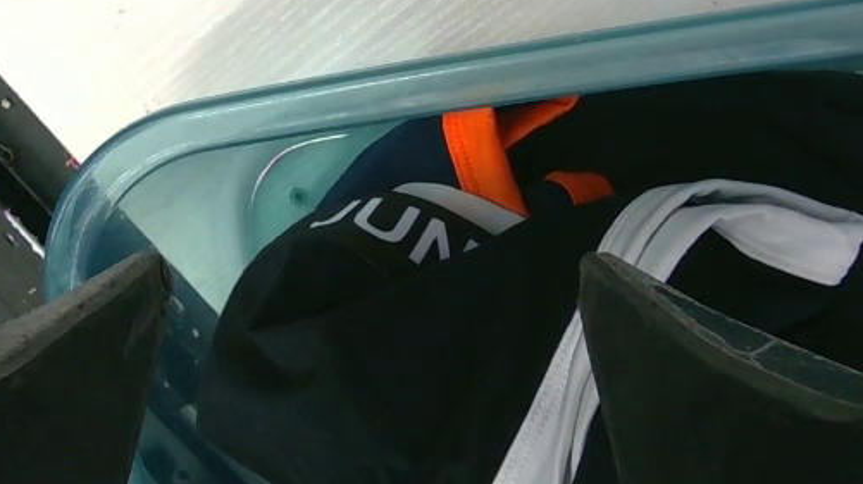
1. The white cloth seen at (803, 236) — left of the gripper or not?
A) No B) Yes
A)
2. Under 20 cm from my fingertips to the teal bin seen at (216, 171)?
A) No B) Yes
B)
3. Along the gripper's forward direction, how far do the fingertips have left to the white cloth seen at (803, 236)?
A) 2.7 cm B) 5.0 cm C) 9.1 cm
A)
